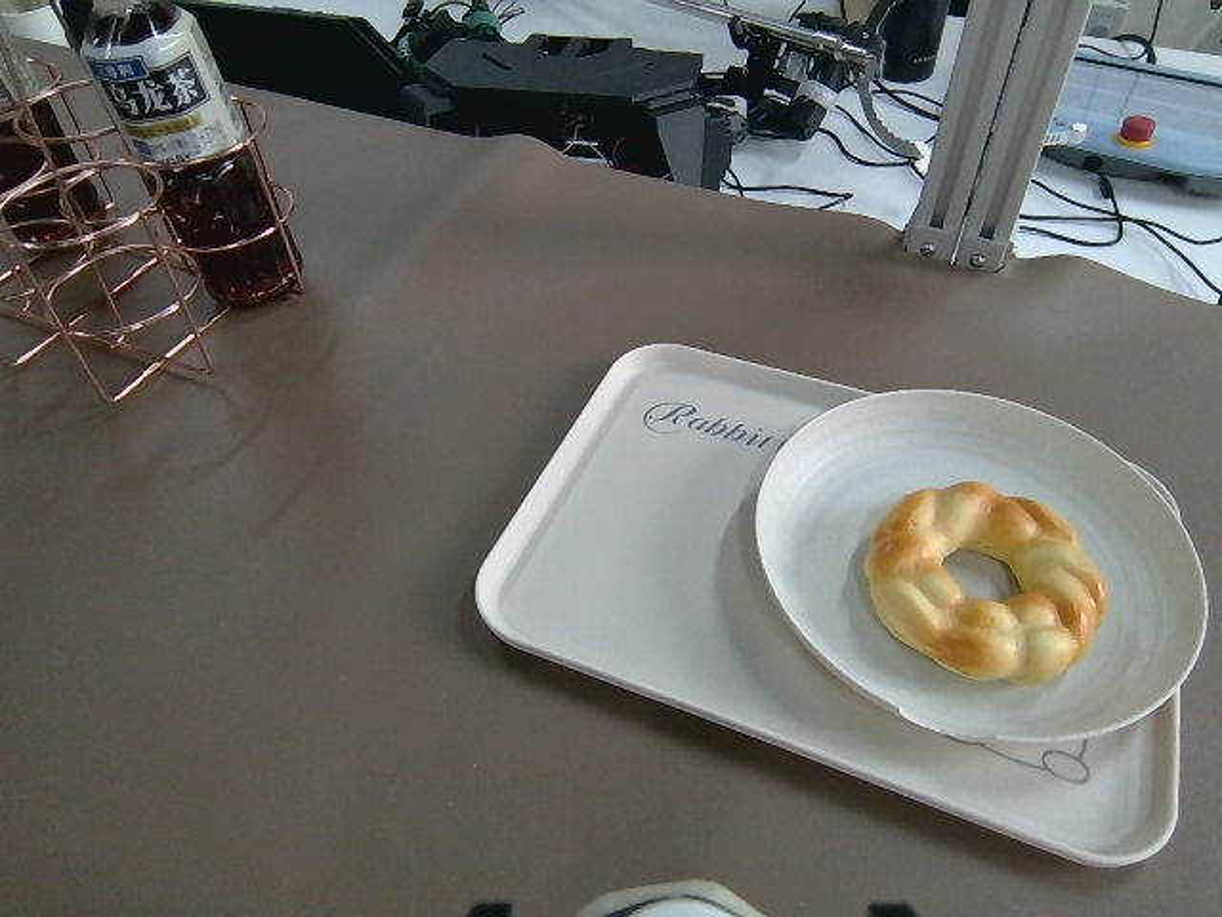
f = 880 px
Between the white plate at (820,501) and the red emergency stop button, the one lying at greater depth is the red emergency stop button.
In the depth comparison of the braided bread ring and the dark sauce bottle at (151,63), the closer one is the braided bread ring.
